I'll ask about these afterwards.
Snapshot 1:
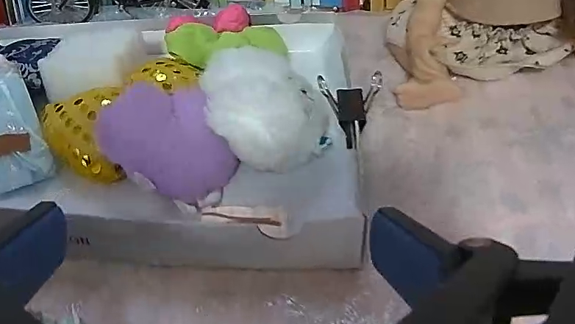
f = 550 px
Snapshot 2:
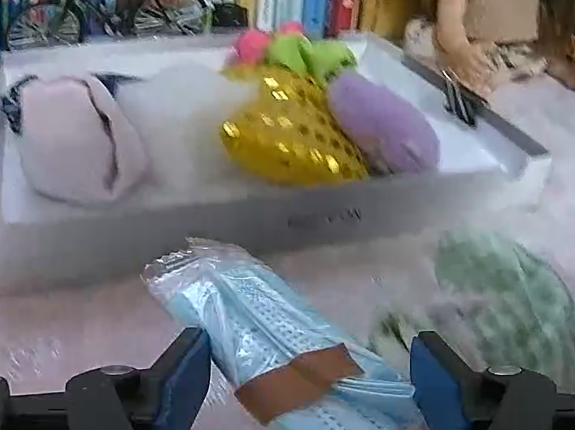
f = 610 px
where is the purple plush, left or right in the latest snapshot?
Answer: right
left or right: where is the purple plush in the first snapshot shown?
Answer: left
